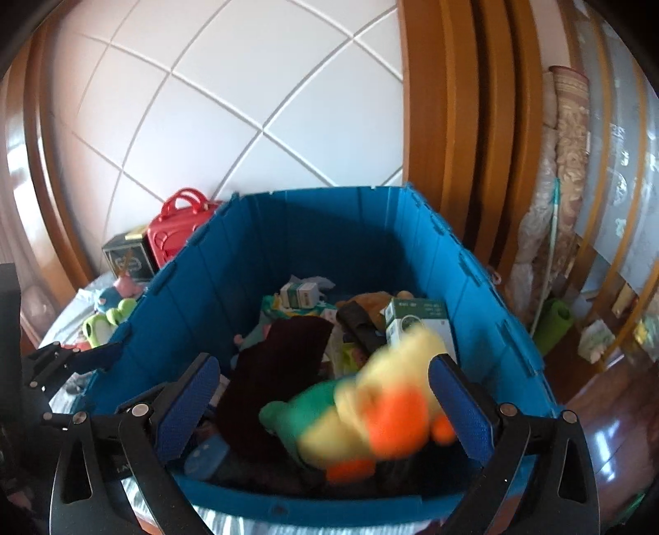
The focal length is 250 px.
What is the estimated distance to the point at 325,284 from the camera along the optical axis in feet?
2.072

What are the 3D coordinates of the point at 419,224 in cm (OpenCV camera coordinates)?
(16.4, -9.7, 41.1)

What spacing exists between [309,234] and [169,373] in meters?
0.423

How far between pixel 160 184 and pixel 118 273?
0.370 meters

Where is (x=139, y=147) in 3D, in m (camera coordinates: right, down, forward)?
(-0.661, -0.475, 0.631)

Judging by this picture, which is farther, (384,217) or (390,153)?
(390,153)

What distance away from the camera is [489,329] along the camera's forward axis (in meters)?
0.204

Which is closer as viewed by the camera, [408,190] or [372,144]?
[408,190]

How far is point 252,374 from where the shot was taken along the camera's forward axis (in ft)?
0.961

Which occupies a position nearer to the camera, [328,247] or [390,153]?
[328,247]

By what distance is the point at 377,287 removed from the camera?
0.643 metres

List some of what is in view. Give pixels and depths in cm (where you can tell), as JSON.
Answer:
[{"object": "big blue crate", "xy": [309, 231], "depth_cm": 57.5}, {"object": "yellow duck plush", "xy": [371, 408]}]

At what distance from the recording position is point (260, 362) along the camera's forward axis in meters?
0.298

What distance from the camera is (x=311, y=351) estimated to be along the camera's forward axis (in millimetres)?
314

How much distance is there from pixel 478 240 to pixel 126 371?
919 mm

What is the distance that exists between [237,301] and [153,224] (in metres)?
0.473

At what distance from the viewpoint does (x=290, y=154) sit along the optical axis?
708 mm

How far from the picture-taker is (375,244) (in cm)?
58.5
